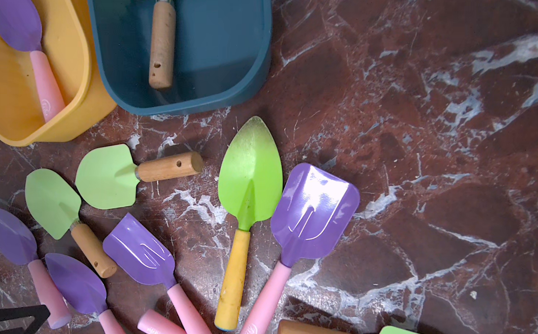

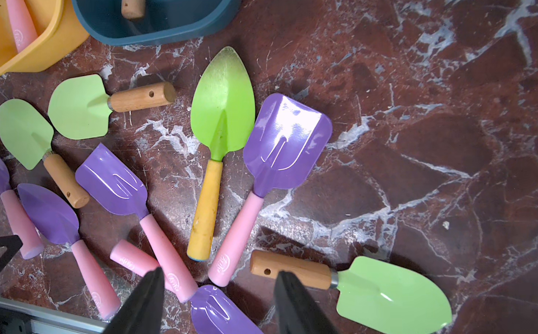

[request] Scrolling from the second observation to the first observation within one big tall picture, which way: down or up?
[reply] up
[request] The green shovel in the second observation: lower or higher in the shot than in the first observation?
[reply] higher
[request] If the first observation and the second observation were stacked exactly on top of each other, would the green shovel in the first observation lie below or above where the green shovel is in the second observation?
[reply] below
